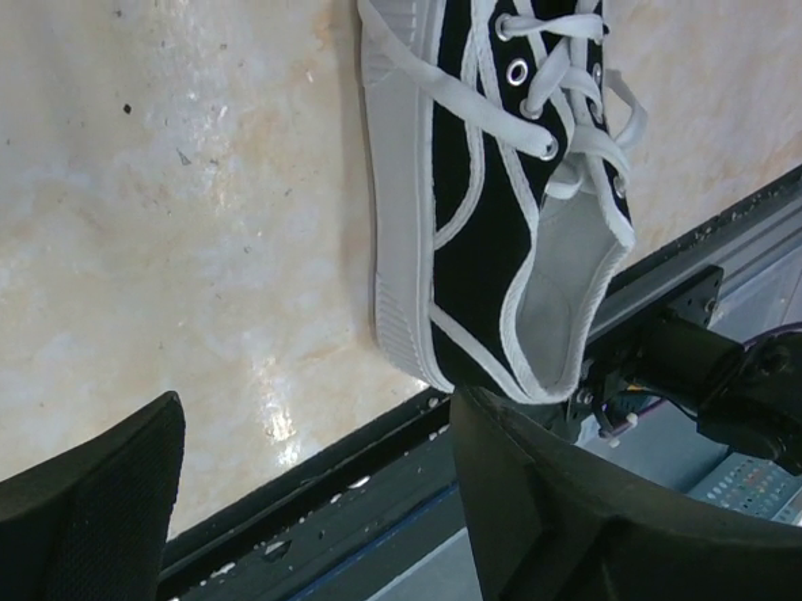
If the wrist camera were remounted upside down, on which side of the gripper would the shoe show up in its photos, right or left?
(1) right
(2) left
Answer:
2
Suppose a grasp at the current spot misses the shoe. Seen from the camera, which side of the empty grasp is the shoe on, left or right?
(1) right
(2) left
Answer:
1
